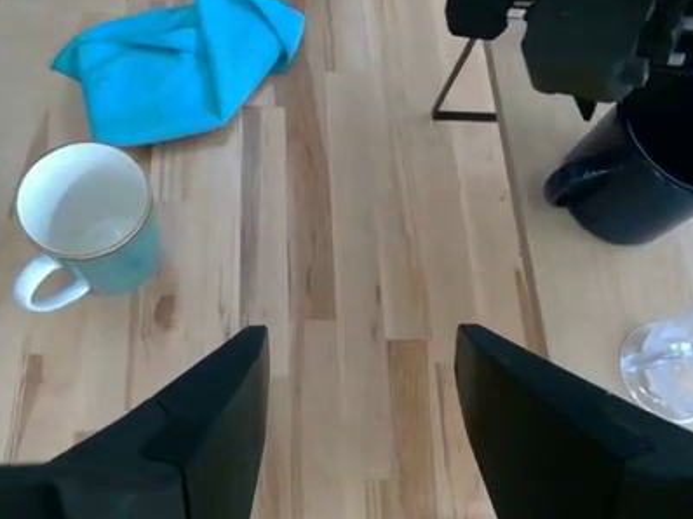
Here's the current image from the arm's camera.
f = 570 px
### In which direction and by how much should the end effector translate sideways to align with the black mug at (678, 154) in inches? Roughly is fine. Return JSON. Positive means right.
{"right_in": 10}

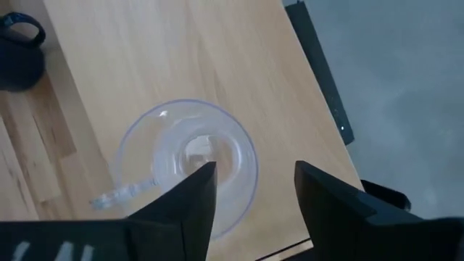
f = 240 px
### In which direction and by how much should the end effector translate sideways to align with the handle at (15, 17) in inches? Roughly is fine. Return JSON. Positive means right.
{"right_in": -12}

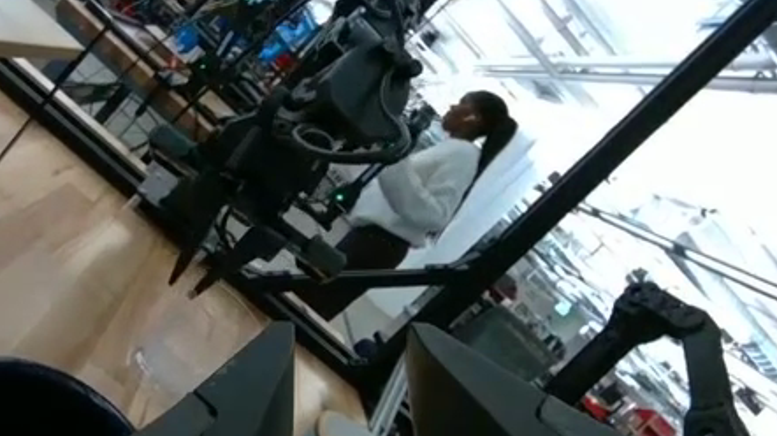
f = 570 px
### In which direction and by how much should the end effector translate sideways to align with the dark mug at (0, 408) in inches? Roughly is fine. Return JSON. Count right as positive.
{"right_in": -5}

